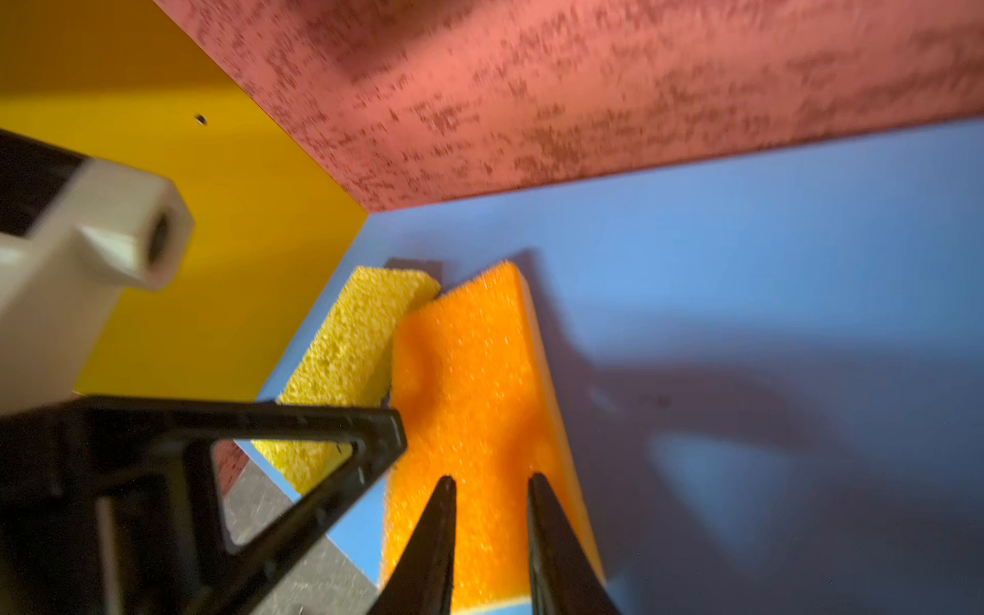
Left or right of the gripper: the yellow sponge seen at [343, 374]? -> Left, judging by the image.
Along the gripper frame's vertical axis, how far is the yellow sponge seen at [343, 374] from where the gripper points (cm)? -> It's 3.2cm down in the gripper's frame.
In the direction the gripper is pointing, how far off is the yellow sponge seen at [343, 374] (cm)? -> Still 9.2cm.
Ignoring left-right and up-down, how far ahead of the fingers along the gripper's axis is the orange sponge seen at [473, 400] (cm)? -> About 3.8cm.
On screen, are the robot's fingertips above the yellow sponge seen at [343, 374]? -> No.
